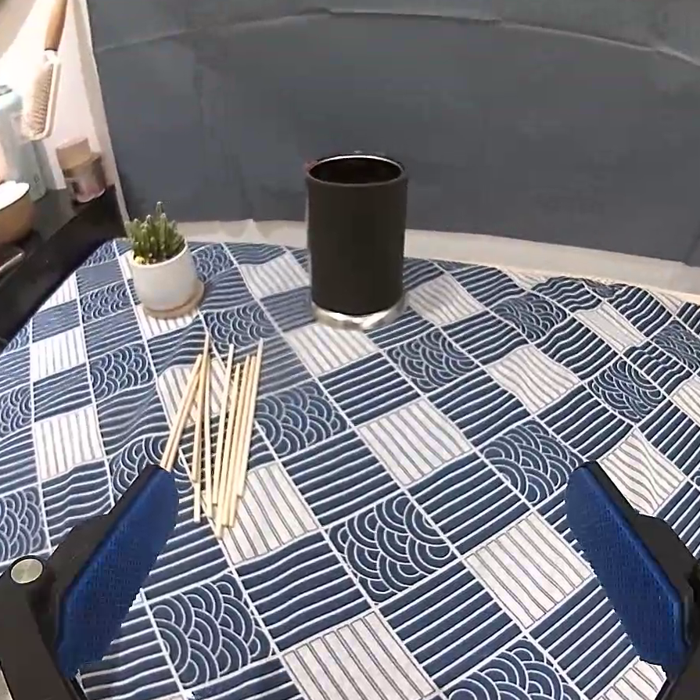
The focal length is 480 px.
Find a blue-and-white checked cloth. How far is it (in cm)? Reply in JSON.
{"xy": [399, 620], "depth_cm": 28.4}
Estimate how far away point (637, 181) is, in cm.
56.8
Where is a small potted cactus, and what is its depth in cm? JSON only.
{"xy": [160, 260], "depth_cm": 51.5}
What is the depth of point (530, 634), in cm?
26.9
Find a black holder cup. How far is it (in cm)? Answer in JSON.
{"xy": [356, 193], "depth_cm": 43.5}
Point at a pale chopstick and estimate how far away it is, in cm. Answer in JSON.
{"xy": [177, 429], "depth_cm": 40.9}
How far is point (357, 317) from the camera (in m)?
0.52
